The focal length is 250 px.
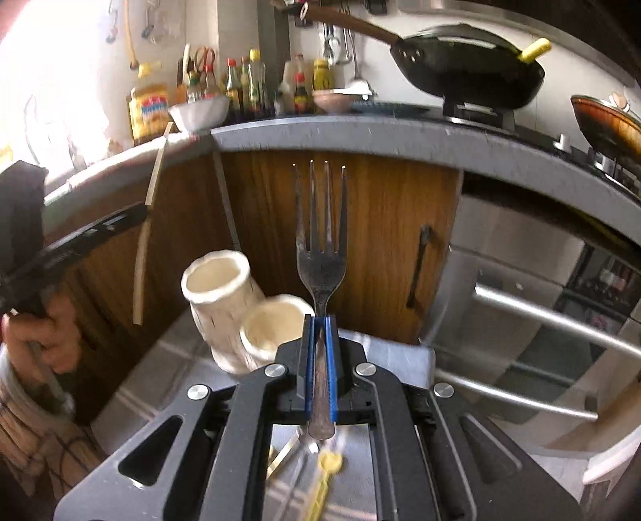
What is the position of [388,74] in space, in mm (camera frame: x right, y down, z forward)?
(248, -657, 648)

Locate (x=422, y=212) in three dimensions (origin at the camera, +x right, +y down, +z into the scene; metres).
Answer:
(0.144, -0.069, 0.314)

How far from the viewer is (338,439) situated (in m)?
0.240

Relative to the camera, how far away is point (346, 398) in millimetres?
70

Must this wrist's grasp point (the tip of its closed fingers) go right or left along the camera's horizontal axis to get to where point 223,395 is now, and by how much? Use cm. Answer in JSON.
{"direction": "left", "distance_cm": 3.3}

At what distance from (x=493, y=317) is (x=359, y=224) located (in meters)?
0.272

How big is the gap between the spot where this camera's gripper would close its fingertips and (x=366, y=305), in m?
0.360

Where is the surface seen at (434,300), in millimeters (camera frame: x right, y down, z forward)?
(194, 62, 374)

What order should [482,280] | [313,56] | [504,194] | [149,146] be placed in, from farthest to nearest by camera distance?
[313,56] > [149,146] > [482,280] > [504,194]

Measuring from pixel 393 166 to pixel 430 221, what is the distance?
0.301 feet

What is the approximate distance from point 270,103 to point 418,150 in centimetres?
65.8

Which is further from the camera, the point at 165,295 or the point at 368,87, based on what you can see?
the point at 368,87

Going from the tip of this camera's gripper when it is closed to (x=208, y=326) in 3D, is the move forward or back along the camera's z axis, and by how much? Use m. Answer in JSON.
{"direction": "forward", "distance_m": 0.121}

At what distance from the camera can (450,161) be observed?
9.10 inches

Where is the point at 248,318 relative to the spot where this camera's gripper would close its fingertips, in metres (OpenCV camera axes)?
(-0.076, 0.024, 0.127)

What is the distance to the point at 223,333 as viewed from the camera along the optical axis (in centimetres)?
25.3

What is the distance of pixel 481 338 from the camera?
350 mm

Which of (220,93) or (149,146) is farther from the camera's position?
(220,93)

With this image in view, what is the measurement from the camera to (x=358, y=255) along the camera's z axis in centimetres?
41.9

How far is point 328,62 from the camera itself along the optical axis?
0.689 meters

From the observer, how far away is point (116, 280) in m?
0.361

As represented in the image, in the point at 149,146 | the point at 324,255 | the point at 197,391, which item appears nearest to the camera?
the point at 197,391

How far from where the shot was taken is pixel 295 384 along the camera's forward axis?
0.077 metres

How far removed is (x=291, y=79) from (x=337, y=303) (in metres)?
0.793

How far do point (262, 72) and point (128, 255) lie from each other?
2.174 ft

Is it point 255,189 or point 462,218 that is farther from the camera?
point 255,189

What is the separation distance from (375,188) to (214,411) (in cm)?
33.4
